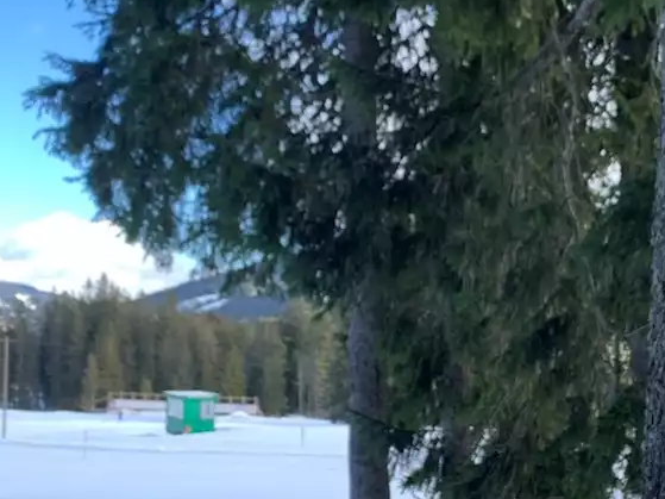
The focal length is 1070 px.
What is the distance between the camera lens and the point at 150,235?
1056 cm

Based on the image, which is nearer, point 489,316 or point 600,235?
point 600,235

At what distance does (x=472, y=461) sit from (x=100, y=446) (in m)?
30.3

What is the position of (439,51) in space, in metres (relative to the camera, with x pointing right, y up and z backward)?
(0.86, 1.55, -8.65)

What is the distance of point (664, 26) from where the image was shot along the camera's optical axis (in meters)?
3.47

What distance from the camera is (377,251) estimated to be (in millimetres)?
8057

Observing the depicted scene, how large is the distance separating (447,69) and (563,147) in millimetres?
1461

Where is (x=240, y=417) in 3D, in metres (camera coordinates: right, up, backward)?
(-4.92, -9.10, -58.55)

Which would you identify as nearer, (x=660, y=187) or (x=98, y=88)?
(x=660, y=187)

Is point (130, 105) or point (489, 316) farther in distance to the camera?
point (130, 105)

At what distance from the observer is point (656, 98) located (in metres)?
7.12

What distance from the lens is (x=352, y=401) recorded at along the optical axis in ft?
34.4

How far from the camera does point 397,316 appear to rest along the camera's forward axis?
29.1 ft

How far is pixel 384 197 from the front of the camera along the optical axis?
7988 mm

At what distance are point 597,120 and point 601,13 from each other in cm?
213

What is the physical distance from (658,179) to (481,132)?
4166 mm

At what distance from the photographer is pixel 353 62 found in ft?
30.7

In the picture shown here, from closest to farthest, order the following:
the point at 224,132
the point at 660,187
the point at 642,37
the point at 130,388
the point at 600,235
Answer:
the point at 660,187, the point at 600,235, the point at 642,37, the point at 224,132, the point at 130,388

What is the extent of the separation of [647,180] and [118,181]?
605 cm

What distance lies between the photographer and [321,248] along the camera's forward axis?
26.8 ft

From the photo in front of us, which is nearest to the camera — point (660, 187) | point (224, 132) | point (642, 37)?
point (660, 187)

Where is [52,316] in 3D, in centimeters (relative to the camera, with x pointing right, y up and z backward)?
(-2056, -512, -8294)

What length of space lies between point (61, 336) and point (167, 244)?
7324 cm
